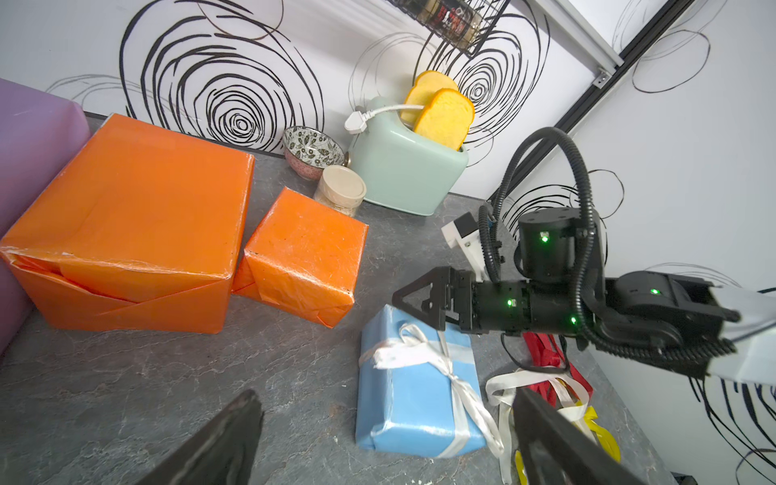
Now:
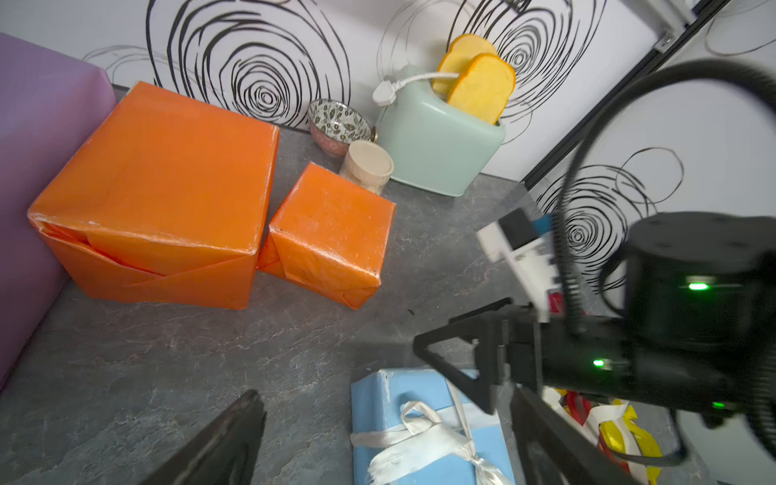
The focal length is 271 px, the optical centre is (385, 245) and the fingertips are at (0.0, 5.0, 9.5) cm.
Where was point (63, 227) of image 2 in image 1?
[35, 259]
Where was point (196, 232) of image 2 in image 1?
[171, 259]
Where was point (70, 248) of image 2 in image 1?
[41, 279]
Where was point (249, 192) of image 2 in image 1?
[223, 218]
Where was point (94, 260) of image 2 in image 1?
[65, 290]
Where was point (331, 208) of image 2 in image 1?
[305, 231]
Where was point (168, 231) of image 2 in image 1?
[143, 259]
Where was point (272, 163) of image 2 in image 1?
[247, 190]
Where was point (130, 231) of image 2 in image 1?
[104, 261]
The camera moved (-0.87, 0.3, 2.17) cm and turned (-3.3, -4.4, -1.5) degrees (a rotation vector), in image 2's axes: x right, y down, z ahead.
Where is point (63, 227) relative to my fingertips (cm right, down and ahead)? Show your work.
Match in image 1: (35, 259)
Lens distortion: small
With the camera's turn undone = (35, 259) rotated by (3.3, 4.4, 1.5) degrees = (86, 235)
Shift in x = 86 - 63 = 23 px
Pixels from centre = 86 - 385 = -299 px
Depth = (focal length * move right - pixels from centre * move ahead) / shift = (271 * (-0.87) - (-299) * 2.17) / 23 = (-235.77 - (-648.83)) / 23 = 413.06 / 23 = 18.0 cm
Right of the camera = (x - centre x) * depth / focal length = (63 - 385) * 18.0 / 271 = -21.4 cm
Down from the camera = (y - centre y) * depth / focal length = (227 - 245) * 18.0 / 271 = -1.2 cm
Offset = (right, down, depth) - fingertips = (-21.4, -1.2, 18.0) - (0.0, 5.0, 9.5) = (-21.4, -6.2, 8.5) cm
Between the fingers? no
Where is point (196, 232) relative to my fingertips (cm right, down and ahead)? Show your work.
Match in image 1: (171, 259)
Lens distortion: small
With the camera's turn undone = (171, 259) rotated by (3.3, 4.4, 1.5) degrees = (203, 238)
Shift in x = 203 - 196 = 7 px, too small to triangulate
Depth ~ 21.7 cm
Right of the camera = (x - centre x) * depth / focal length = (196 - 385) * 21.7 / 271 = -15.1 cm
Down from the camera = (y - centre y) * depth / focal length = (232 - 245) * 21.7 / 271 = -1.0 cm
Offset = (right, down, depth) - fingertips = (-15.1, -1.0, 21.7) - (0.0, 5.0, 9.5) = (-15.1, -6.0, 12.2) cm
Between the fingers? no
